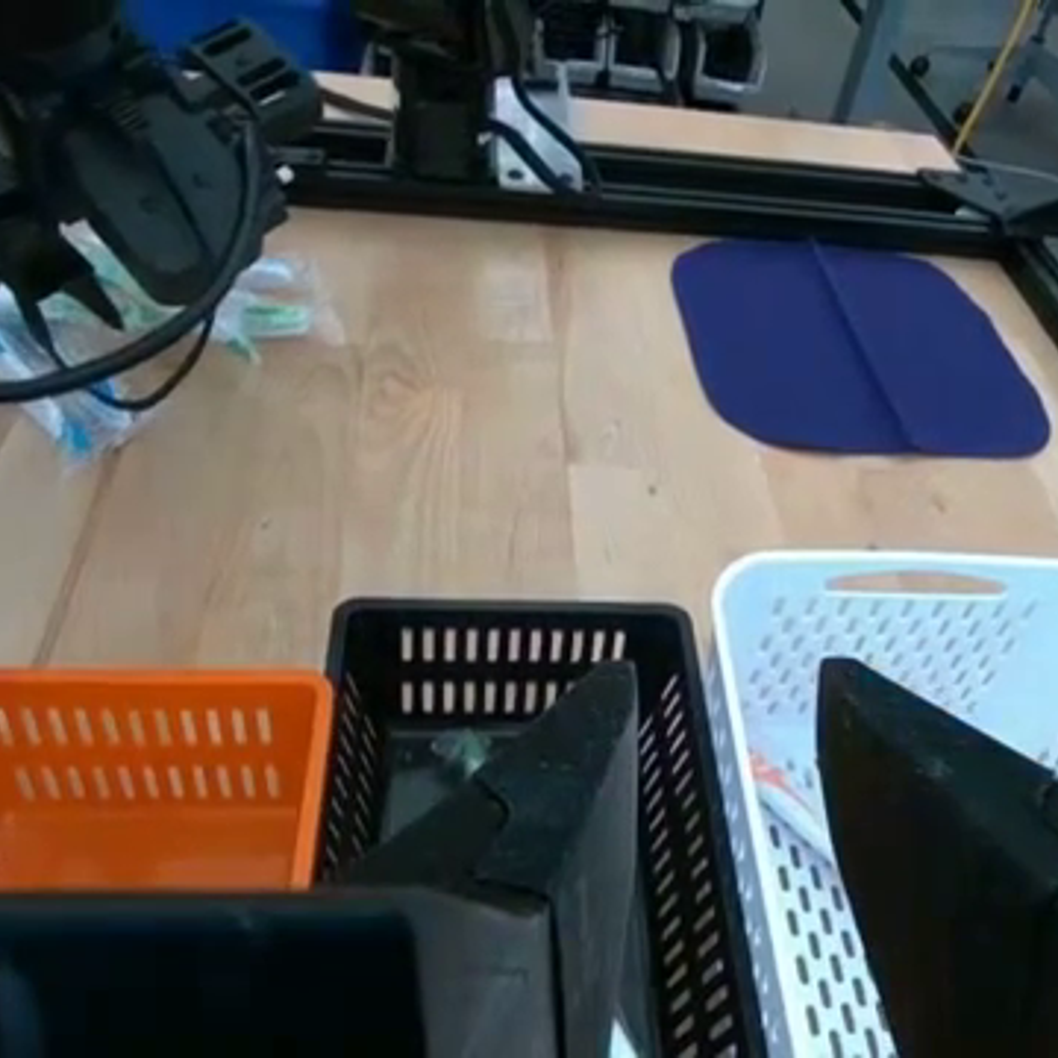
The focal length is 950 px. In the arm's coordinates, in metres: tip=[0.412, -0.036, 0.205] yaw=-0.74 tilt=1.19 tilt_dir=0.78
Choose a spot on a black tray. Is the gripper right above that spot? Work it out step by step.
Black tray: pixel (512, 662)
Where the gripper would land: below the picture
Error right in the picture ≈ -0.029 m
Error up in the picture ≈ 0.132 m
Picture right, in the arm's axes = (cos(yaw), sin(yaw)) = (cos(-0.74), sin(-0.74)) = (0.738, -0.674)
Picture up, in the arm's axes = (-sin(yaw), cos(yaw)) = (0.674, 0.738)
Move = error right * picture right + error up * picture up = -0.029 * (0.738, -0.674) + 0.132 * (0.674, 0.738) = (0.068, 0.117) m
New position = tip + move = (0.412, -0.036) + (0.068, 0.117) = (0.480, 0.081) m
Length of the move = sqrt(0.068^2 + 0.117^2) = 0.135 m
Lined up (within 0.02 m)? 0.135 >= 0.02, so no
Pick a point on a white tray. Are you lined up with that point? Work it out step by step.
White tray: pixel (1009, 674)
Where the gripper would land: below the picture
Error right in the picture ≈ 0.146 m
Error up in the picture ≈ 0.147 m
Picture right, in the arm's axes = (cos(yaw), sin(yaw)) = (cos(-0.74), sin(-0.74)) = (0.738, -0.674)
Picture up, in the arm's axes = (-sin(yaw), cos(yaw)) = (0.674, 0.738)
Move = error right * picture right + error up * picture up = 0.146 * (0.738, -0.674) + 0.147 * (0.674, 0.738) = (0.207, 0.010) m
New position = tip + move = (0.412, -0.036) + (0.207, 0.010) = (0.619, -0.026) m
Length of the move = sqrt(0.207^2 + 0.010^2) = 0.207 m
Lined up (within 0.02 m)? 0.207 >= 0.02, so no
